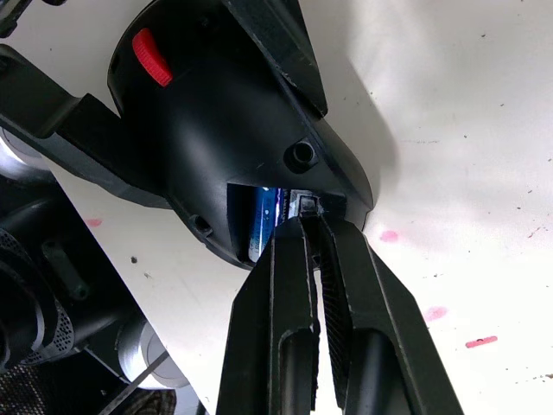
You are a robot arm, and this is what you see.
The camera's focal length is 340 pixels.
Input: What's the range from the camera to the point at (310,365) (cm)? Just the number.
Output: 6.0
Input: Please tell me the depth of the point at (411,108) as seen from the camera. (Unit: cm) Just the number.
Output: 11.1
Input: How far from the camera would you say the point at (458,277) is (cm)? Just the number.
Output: 12.3
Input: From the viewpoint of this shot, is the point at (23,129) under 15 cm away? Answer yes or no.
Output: yes
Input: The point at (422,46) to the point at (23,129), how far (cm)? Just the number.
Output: 12.0
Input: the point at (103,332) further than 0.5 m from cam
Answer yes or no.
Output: no
